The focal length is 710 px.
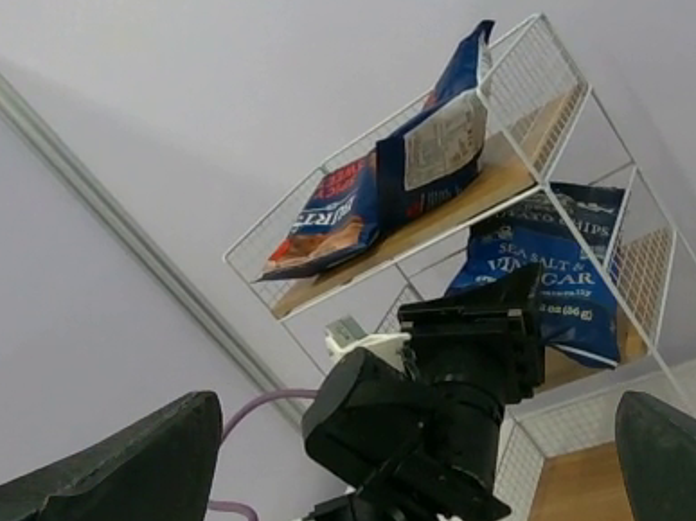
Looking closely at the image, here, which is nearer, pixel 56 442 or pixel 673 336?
pixel 673 336

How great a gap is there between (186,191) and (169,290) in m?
0.183

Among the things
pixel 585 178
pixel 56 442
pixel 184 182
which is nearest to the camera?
pixel 585 178

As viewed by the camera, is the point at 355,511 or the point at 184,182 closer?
the point at 355,511

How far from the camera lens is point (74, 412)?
3.242ft

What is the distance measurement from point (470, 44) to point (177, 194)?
0.624 meters

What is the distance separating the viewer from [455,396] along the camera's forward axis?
0.441 m

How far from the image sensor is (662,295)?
55.8 cm

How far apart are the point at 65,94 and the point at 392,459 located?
863mm

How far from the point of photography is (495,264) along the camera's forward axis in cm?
55.8

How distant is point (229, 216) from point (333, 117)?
0.820ft

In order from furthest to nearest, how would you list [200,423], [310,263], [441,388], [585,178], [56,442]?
[56,442]
[585,178]
[310,263]
[441,388]
[200,423]

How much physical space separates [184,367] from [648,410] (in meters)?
1.063

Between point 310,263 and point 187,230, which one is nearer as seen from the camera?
point 310,263

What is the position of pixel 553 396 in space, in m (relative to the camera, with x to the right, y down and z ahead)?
(0.298, 0.197, 0.990)

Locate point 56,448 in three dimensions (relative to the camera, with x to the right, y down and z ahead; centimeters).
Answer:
(-38.2, 24.8, 94.8)

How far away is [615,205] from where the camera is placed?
1.907ft

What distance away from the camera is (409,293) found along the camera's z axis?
2.669 feet

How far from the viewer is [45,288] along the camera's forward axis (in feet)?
3.400

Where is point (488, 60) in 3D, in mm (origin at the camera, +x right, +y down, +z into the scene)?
(114, -162, 576)

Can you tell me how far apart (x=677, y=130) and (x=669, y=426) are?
2.333 ft

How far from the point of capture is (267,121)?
0.951 metres

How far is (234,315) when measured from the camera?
3.857 ft
